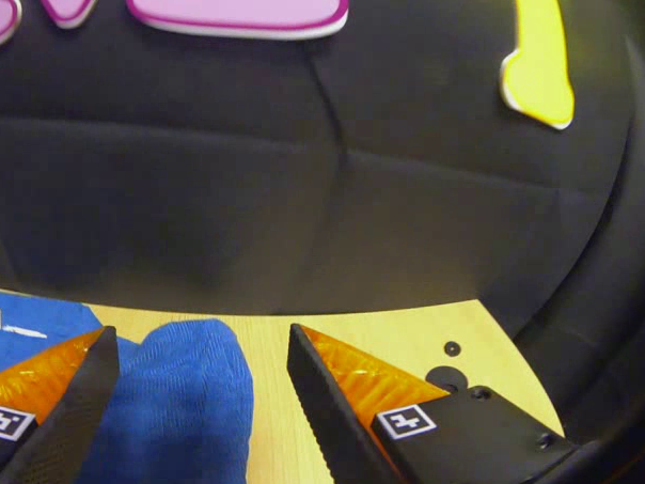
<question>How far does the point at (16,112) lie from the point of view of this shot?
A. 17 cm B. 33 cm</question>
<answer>A</answer>
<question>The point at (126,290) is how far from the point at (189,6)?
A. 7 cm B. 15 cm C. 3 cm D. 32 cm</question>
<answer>D</answer>
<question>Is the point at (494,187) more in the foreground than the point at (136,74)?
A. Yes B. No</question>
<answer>B</answer>
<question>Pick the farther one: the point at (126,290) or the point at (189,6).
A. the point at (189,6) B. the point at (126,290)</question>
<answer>B</answer>
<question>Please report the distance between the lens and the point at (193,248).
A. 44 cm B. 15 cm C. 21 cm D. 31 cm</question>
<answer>D</answer>
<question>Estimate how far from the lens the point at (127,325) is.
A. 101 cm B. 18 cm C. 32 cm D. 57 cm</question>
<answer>C</answer>
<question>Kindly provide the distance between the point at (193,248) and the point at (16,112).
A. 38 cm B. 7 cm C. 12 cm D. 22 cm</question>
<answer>D</answer>
